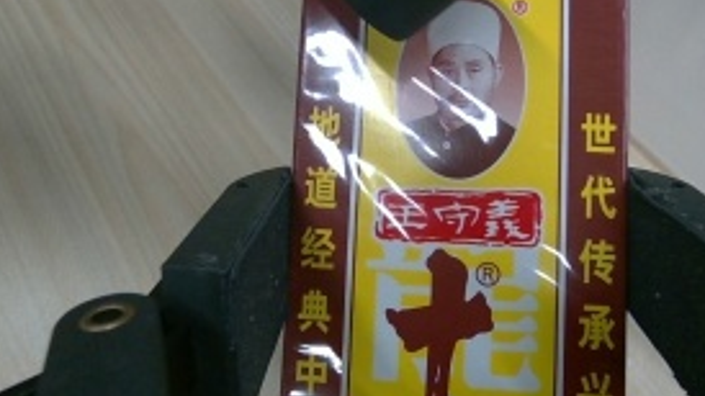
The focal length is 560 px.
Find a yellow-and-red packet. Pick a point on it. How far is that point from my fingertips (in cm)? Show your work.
Where the fingertips would meet: at (447, 204), depth ≈ 11.2 cm
Yellow-and-red packet: at (454, 340), depth ≈ 8.3 cm
Forward = object depth − fingertip depth = 8.3 − 11.2 = -2.9 cm
Right of the fingertips ≈ -0.1 cm
Down from the fingertips ≈ 1.8 cm
Straight-line distance = √(forward² + right² + down²) = √((-2.9)² + (-0.1)² + 1.8²) = 3.4 cm
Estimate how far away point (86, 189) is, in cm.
18.9
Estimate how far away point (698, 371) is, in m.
0.070
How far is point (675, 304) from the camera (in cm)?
7.4
